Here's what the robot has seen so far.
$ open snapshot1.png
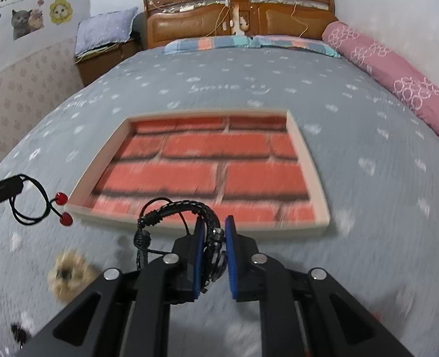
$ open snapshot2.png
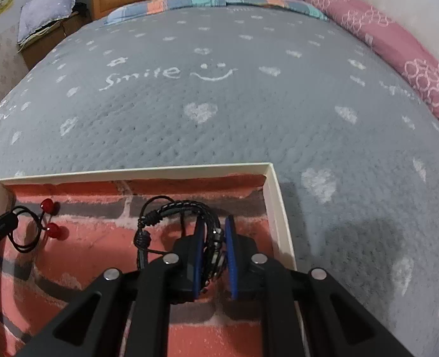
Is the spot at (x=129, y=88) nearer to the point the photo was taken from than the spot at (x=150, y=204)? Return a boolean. False
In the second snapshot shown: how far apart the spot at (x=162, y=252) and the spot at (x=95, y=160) 12.9 centimeters
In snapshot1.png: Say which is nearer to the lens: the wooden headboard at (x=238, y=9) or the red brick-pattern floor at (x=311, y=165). The red brick-pattern floor
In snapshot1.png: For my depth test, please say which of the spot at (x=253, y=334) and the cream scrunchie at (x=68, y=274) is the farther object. The cream scrunchie at (x=68, y=274)
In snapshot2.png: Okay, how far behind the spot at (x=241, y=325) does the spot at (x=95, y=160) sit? 7.6 centimeters
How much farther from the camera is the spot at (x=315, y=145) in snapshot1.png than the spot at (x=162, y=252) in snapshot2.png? 18.5 centimeters
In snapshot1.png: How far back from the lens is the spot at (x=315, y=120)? 37.6 centimeters
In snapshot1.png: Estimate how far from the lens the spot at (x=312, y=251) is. 18.9 centimeters
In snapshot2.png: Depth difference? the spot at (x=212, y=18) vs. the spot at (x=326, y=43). 10.8 centimeters
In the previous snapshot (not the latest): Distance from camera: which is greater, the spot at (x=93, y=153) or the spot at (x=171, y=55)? The spot at (x=171, y=55)
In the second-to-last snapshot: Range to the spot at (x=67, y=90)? 130.0 centimeters
